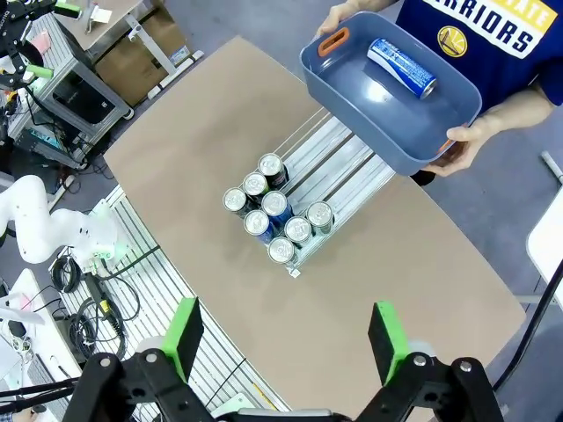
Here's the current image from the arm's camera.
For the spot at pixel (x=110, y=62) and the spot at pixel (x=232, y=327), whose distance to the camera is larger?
The spot at pixel (x=110, y=62) is farther.
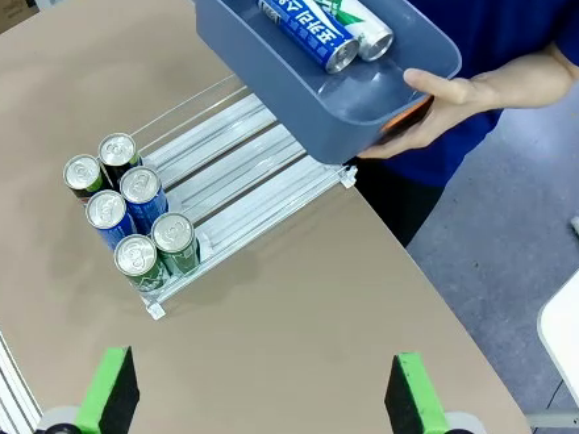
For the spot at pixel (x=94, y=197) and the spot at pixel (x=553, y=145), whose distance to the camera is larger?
The spot at pixel (x=553, y=145) is farther.
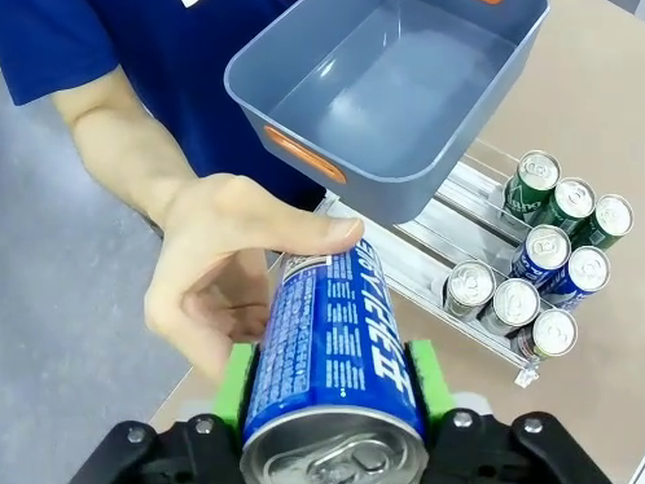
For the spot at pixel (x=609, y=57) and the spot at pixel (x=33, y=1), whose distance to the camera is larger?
The spot at pixel (x=609, y=57) is farther.
